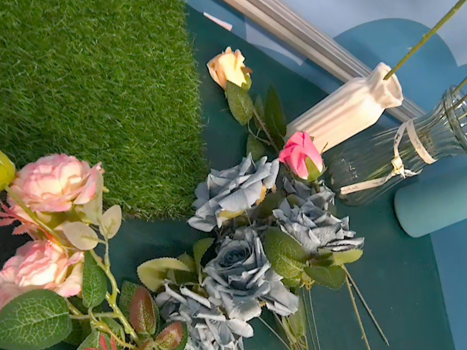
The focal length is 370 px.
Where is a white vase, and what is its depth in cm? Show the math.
Location: (347, 108)
Edges: (332, 92), (360, 131)
Apparent size = sqrt((360 - 332)**2 + (131 - 92)**2) = 48 px
Physical size ~ 5.7 cm
Depth = focal length * physical size / apparent size = 370 * 5.7 / 48 = 43.9 cm
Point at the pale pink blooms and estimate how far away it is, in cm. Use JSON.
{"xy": [54, 184], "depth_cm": 25.4}
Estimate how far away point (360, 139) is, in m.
0.562
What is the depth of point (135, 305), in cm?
30.7
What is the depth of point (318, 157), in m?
0.441
